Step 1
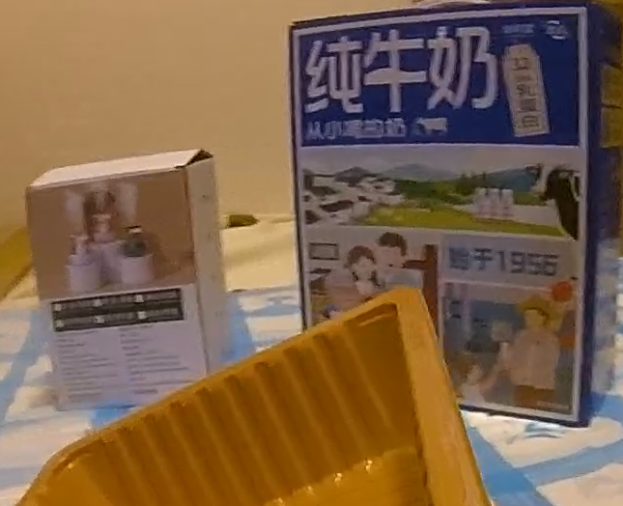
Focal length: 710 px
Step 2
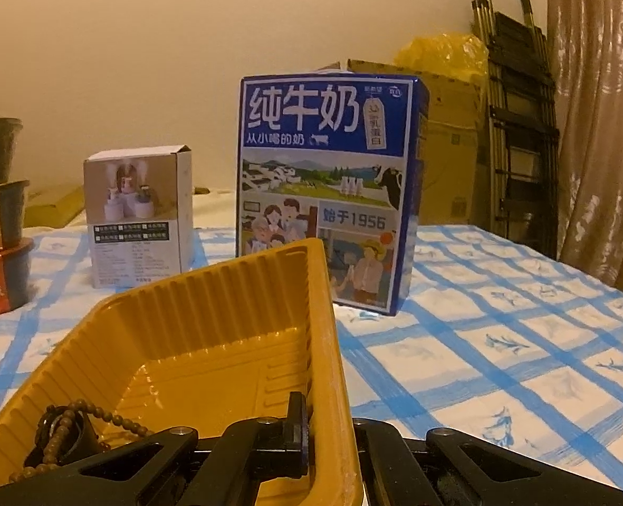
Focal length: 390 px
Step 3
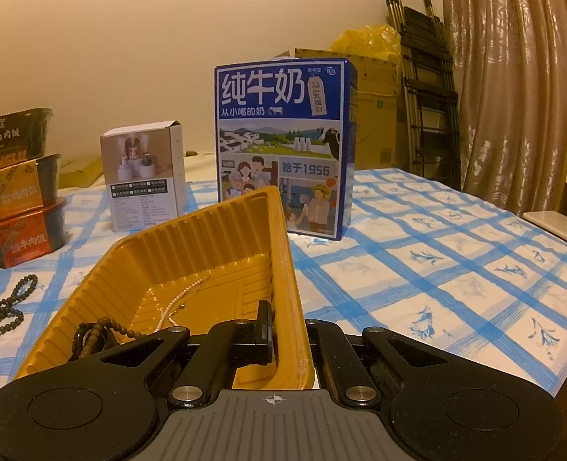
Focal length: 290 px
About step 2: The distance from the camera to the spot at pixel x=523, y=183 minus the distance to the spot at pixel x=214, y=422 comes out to 131 centimeters.
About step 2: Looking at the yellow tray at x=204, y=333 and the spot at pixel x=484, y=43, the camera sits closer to the yellow tray at x=204, y=333.
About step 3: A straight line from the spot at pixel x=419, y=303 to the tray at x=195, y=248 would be 26 centimeters long.
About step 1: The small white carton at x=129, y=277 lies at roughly 54 centimeters from the camera.
